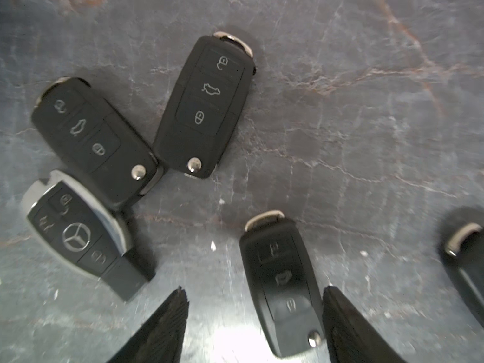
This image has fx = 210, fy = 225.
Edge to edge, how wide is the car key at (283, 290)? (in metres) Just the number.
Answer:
0.033
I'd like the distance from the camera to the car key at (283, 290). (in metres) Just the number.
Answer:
0.105
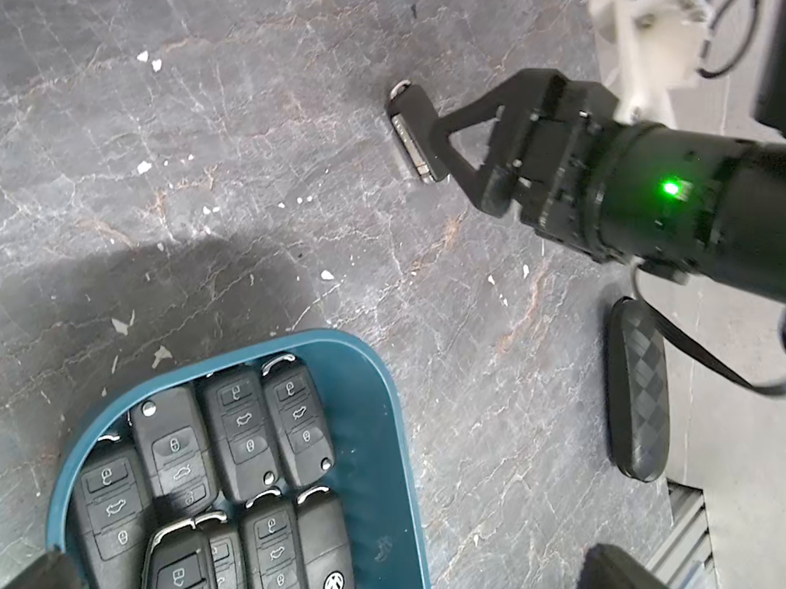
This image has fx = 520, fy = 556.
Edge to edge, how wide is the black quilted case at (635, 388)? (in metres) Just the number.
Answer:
0.058
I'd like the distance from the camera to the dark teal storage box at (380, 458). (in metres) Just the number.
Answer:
0.282
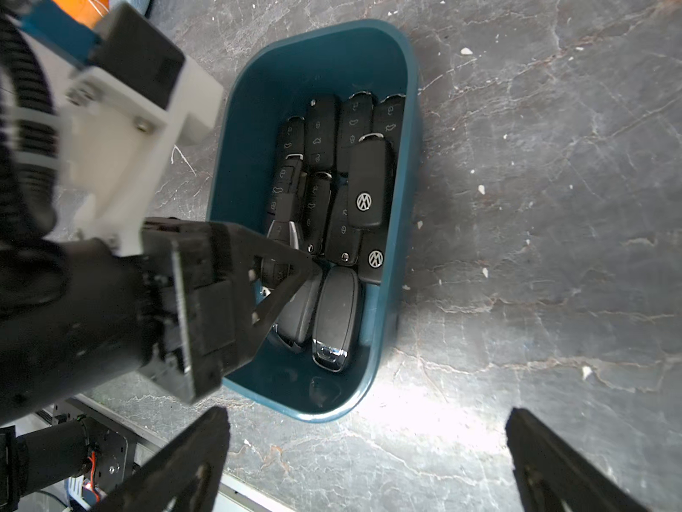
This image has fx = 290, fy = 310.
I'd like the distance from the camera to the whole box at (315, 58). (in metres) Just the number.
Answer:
0.225
